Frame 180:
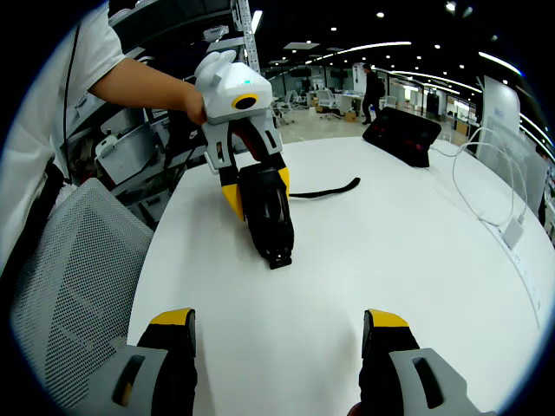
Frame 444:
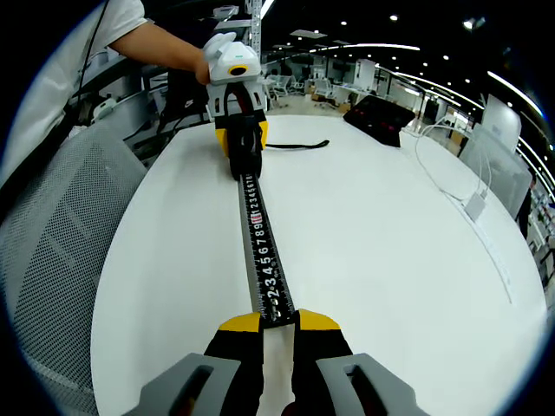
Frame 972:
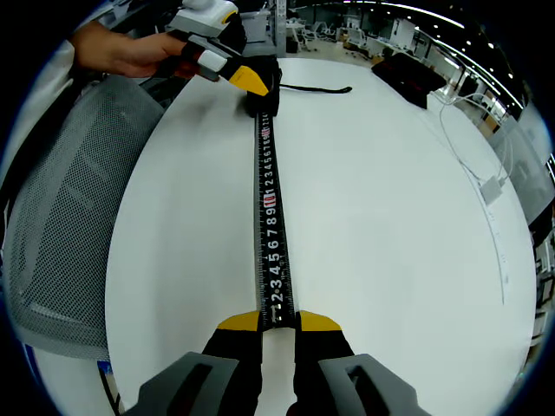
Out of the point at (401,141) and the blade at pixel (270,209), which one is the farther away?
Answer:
the point at (401,141)
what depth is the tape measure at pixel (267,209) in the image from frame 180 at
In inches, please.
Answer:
6.9 inches
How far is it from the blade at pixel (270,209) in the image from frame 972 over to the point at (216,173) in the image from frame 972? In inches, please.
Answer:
3.1 inches
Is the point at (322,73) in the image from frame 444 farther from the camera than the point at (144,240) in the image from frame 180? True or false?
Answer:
true
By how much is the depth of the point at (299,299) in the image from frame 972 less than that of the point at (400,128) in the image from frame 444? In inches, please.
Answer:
9.3 inches
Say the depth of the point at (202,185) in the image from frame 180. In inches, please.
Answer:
14.7 inches
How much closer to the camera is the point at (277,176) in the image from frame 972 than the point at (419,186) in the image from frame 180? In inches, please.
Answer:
4.0 inches
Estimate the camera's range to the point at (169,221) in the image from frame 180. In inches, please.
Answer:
11.2 inches
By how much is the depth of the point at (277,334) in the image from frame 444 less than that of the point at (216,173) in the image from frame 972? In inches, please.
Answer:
2.7 inches
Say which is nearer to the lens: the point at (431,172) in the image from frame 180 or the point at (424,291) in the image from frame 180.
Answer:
the point at (424,291) in the image from frame 180
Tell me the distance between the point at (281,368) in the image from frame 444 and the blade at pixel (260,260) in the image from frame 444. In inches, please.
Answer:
3.4 inches
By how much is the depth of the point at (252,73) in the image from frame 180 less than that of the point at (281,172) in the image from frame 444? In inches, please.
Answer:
4.7 inches
